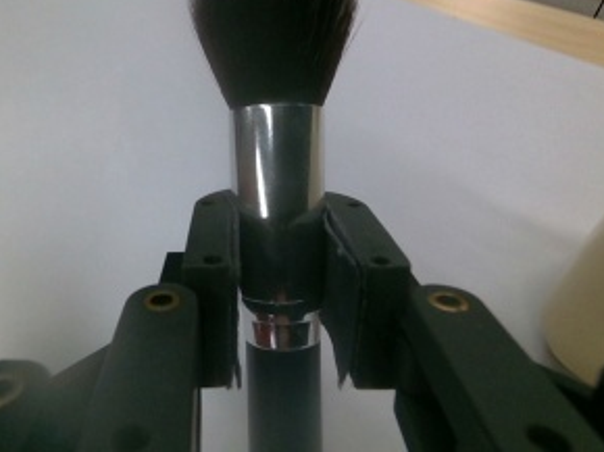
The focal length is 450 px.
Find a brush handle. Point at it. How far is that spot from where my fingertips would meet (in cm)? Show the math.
Where the fingertips would meet: pixel (272, 227), depth: about 11.2 cm
Brush handle: pixel (282, 371), depth: about 8.2 cm
Forward = object depth - fingertip depth = 8.2 - 11.2 = -3.0 cm
Right of the fingertips: about -0.1 cm
Down from the fingertips: about 2.4 cm
Distance = sqrt(forward^2 + right^2 + down^2) = sqrt((-3.0)^2 + (-0.1)^2 + 2.4^2) = 3.8 cm
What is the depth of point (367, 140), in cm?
25.1
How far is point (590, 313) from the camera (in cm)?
13.8
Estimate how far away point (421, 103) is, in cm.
26.9
